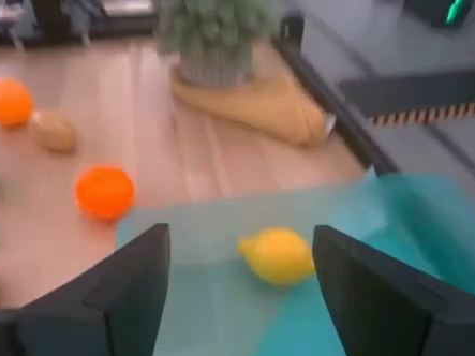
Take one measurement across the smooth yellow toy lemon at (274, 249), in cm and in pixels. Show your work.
True size ≈ 4.4 cm
Endpoints: (265, 229), (290, 284)
Apparent size = √((290 − 265)² + (284 − 229)²) = 60 px
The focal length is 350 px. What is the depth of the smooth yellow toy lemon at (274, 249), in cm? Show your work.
Distance = focal length × true size / apparent size = 350 × 4.4 / 60 = 25.7 cm
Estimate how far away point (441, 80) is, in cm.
217.7
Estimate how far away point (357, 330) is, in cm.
8.2
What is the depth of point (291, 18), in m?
0.585
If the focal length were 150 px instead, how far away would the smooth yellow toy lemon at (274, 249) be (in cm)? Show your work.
Distance = focal length × true size / apparent size = 150 × 4.4 / 60 = 11.0 cm
